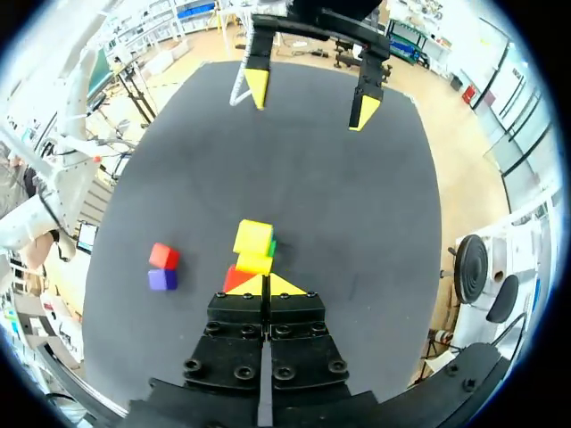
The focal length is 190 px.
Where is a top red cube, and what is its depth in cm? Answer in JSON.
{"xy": [163, 258], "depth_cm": 22.8}
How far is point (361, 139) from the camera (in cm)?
32.5
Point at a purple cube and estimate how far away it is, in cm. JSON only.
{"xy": [161, 278], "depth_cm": 21.7}
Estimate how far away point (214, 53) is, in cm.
189.3
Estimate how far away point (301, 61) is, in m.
1.80
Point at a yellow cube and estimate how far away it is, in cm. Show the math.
Position in the image: (254, 234)
Edge pixels: (237, 235), (271, 243)
Size in the image = √((271 − 237)² + (243 − 235)²) = 35 px
Real size ≈ 3.3 cm
Distance = focal length × real size / size in the image = 190 × 3.3 / 35 = 17.9 cm
